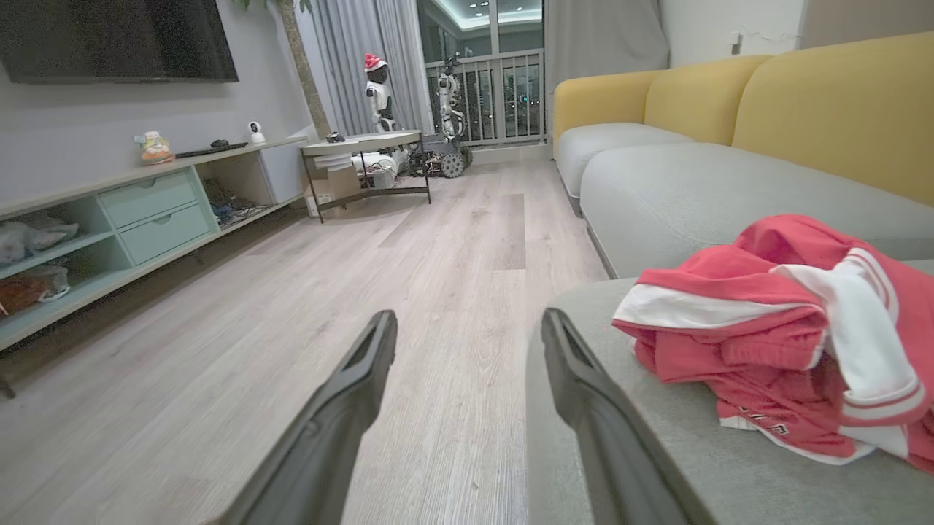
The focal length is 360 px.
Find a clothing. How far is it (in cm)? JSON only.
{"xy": [786, 319], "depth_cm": 23.4}
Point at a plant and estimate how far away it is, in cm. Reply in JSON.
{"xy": [300, 49], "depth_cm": 259.6}
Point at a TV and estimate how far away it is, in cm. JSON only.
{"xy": [73, 41], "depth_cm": 139.0}
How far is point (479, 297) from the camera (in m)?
1.234
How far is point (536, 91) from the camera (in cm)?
362.7
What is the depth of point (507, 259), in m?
1.482
